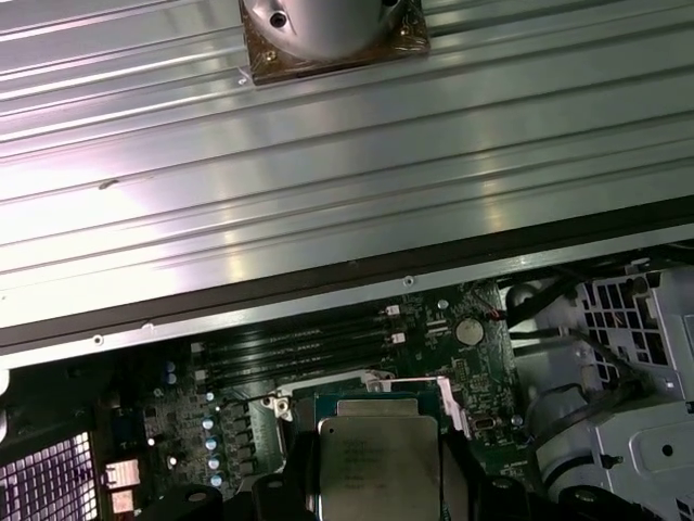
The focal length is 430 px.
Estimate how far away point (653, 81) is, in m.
0.37
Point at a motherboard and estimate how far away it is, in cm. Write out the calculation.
Location: (225, 401)
Endpoints: (134, 403), (516, 380)
Apparent size = √((516 - 134)² + (403 - 380)²) = 383 px
True size ≈ 29.2 cm
Distance from the camera = focal length · true size / apparent size = 430 · 29.2 / 383 = 32.8 cm
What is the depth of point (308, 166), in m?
0.38
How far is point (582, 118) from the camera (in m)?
0.37
